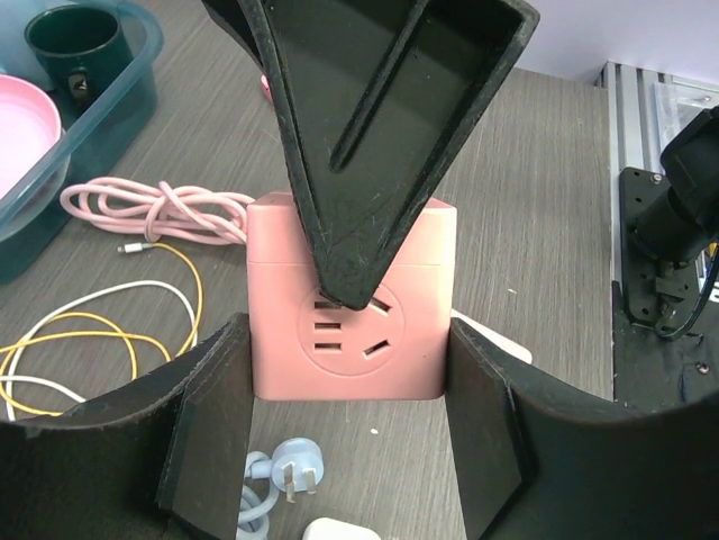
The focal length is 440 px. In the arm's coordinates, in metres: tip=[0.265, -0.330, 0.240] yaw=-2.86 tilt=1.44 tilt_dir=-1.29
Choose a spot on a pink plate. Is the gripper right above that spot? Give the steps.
Pink plate: pixel (30, 128)
Where the gripper would land: (350, 326)
Gap right in the image ≈ -0.306 m
Gap up in the image ≈ 0.277 m
Image right, in the arm's axes = (cos(yaw), sin(yaw)) = (cos(-2.86), sin(-2.86)) = (-0.961, -0.278)
Image up, in the arm's axes = (-sin(yaw), cos(yaw)) = (0.278, -0.961)
Move = gap right * image right + gap up * image up = -0.306 * (-0.961, -0.278) + 0.277 * (0.278, -0.961) = (0.371, -0.181) m
Goal = tip + move = (0.265, -0.330) + (0.371, -0.181) = (0.636, -0.511) m
Distance to move = sqrt(0.371^2 + (-0.181)^2) = 0.413 m
Lined up (within 0.02 m)? 0.413 >= 0.02, so no
